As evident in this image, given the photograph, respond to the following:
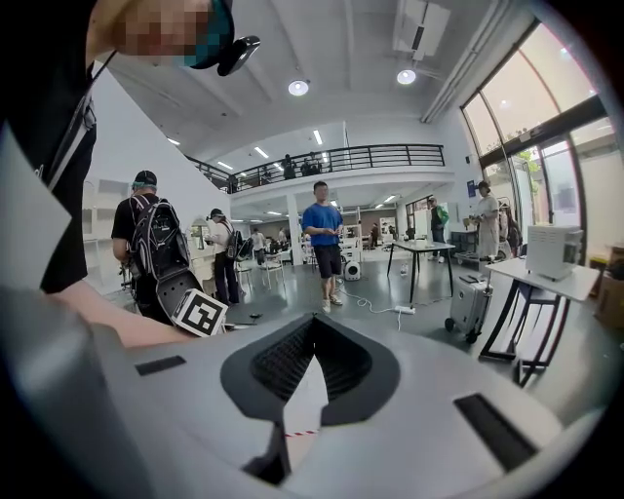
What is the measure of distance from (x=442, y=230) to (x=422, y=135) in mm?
3285

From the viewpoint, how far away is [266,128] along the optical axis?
4.528 metres

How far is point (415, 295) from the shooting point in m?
1.846

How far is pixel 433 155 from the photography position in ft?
11.083

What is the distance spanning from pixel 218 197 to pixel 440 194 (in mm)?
6555

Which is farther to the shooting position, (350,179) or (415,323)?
(350,179)

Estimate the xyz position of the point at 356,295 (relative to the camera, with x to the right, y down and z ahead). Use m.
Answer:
(0.644, 0.801, 2.177)

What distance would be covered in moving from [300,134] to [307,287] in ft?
20.898

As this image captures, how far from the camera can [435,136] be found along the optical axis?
3318 mm

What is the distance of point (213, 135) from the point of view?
464.1 centimetres

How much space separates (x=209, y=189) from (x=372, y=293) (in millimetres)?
3639

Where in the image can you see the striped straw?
[297,434]

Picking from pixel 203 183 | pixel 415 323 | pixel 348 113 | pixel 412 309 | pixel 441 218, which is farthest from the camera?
pixel 348 113

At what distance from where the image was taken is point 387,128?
12.782 ft

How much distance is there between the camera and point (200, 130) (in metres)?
4.355

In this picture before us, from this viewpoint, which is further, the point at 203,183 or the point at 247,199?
the point at 247,199

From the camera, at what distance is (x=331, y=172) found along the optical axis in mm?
3995

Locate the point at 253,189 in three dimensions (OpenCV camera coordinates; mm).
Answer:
(-2128, -1920, 4703)
